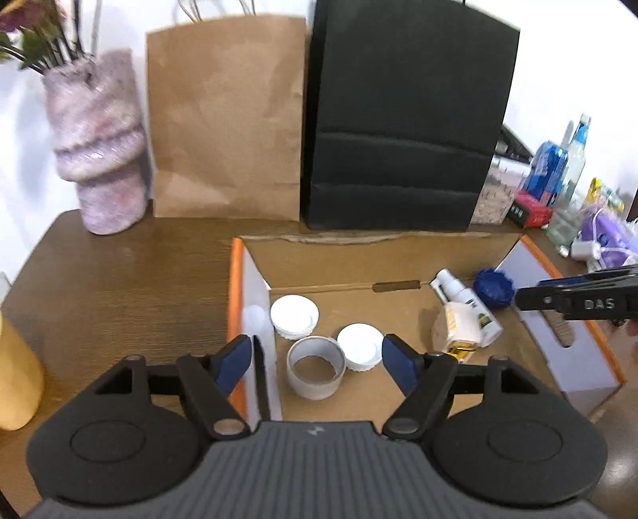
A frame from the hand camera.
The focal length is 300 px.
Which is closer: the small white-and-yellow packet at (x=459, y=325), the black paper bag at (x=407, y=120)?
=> The small white-and-yellow packet is closer to the camera.
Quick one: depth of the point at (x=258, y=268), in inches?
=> I'd estimate 10.5 in.
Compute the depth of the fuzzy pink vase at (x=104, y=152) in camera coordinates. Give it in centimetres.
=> Around 26.0 cm.
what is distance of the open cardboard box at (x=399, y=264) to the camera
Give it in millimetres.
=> 297 mm from the camera.
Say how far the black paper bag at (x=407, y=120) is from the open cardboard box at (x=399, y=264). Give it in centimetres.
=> Looks like 16.9 cm.
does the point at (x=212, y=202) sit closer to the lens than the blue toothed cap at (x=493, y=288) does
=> no
